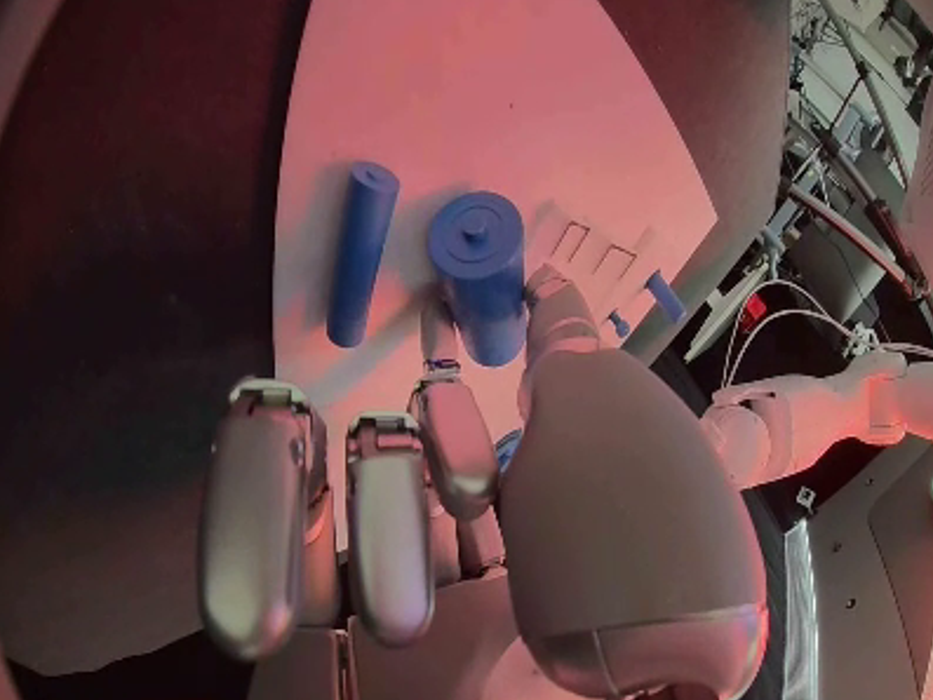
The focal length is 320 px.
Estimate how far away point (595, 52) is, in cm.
9.0
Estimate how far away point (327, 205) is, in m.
0.078
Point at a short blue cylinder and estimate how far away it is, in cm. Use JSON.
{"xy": [370, 198], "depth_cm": 7.2}
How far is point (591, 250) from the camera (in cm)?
15.4
